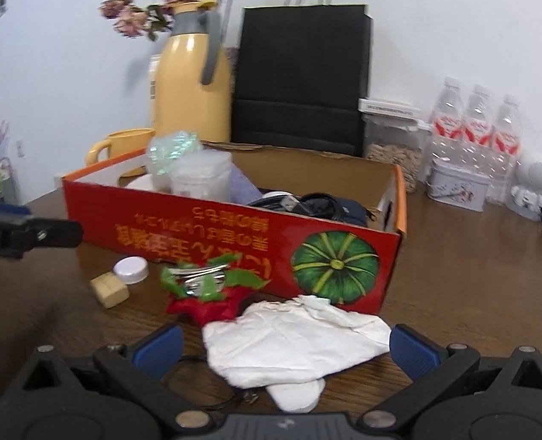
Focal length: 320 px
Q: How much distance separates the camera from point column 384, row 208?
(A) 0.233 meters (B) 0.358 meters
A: B
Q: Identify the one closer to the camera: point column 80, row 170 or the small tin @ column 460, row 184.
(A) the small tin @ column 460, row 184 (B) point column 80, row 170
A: B
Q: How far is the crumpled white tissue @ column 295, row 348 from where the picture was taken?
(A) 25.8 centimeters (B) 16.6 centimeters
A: B
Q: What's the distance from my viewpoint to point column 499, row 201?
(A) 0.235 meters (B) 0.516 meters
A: B
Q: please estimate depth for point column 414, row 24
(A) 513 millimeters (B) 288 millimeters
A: A
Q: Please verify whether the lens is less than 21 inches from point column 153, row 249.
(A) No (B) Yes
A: B
